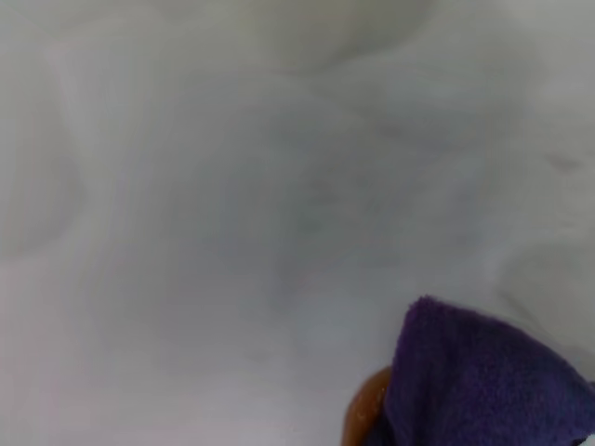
1. Locate the pale tabletop and estimate the distance from the camera (cm). (Use "unknown" if it's out of view.)
(233, 233), 22.5 cm
2. What's the depth of pixel (258, 216) in this frame?
22.6 cm.
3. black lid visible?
No.
4. Let me know the depth of pixel (46, 289).
22.6 cm.
